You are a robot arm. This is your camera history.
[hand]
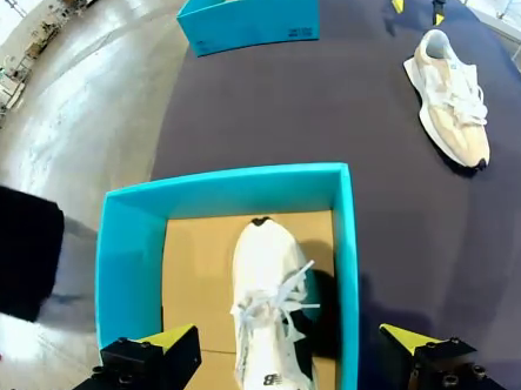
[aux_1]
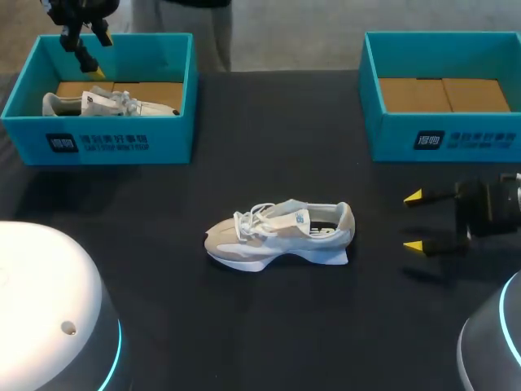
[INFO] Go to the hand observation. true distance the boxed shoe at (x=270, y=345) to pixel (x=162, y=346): 0.175 metres
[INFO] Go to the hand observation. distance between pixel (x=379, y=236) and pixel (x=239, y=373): 0.261 metres
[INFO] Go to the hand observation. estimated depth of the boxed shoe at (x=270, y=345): 0.217 metres
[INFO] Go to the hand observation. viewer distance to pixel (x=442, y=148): 0.326 metres
